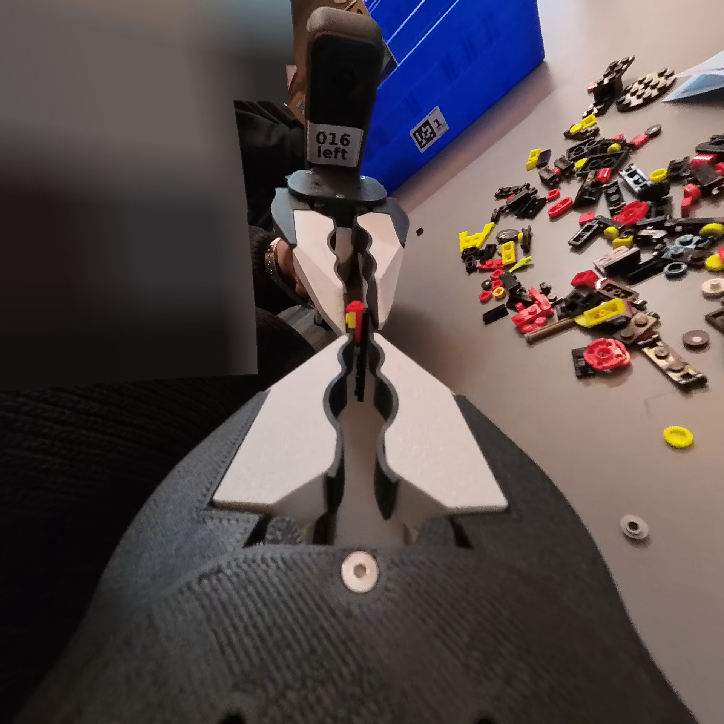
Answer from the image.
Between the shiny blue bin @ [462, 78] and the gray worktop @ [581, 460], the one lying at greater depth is the shiny blue bin.
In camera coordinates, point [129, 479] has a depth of 17.0 centimetres.
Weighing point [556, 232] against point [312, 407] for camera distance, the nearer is point [312, 407].
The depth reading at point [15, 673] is 12.3 centimetres.
